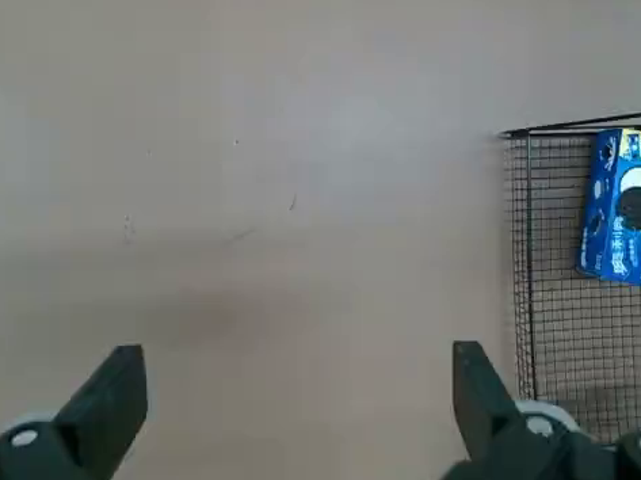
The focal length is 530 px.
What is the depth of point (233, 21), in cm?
62.1
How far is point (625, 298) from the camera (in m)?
0.654
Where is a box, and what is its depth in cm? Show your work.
Location: (624, 189)
Endpoints: (615, 280), (633, 130)
Span in the image = sqrt((633 - 615)^2 + (280 - 130)^2) = 151 px
Real span ≈ 17.1 cm
Distance = focal length * real span / span in the image = 530 * 17.1 / 151 = 60.0 cm
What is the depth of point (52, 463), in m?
0.088
